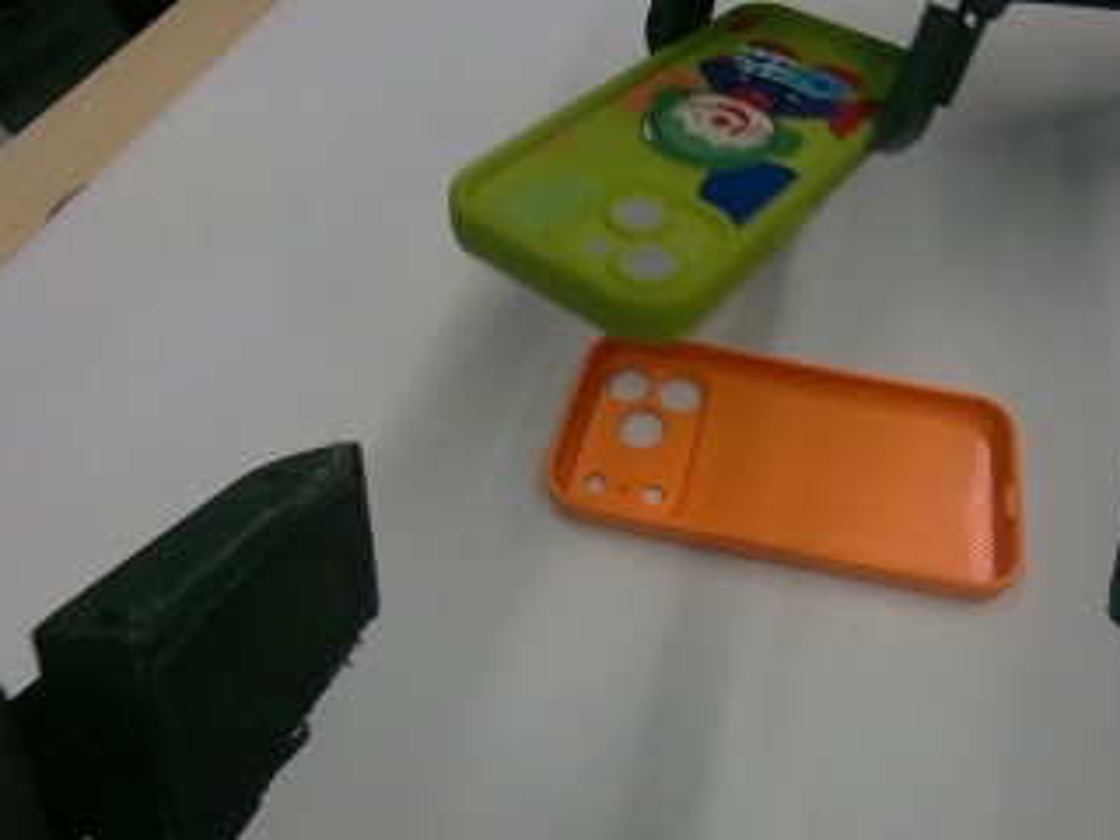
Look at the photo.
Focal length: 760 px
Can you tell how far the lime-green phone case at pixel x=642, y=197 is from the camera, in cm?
19.2 cm.
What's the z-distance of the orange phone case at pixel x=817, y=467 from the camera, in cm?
26.1 cm.
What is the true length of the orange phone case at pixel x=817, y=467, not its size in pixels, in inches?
6.1 in.
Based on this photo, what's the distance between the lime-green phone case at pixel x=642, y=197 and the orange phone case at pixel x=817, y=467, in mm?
115 mm.
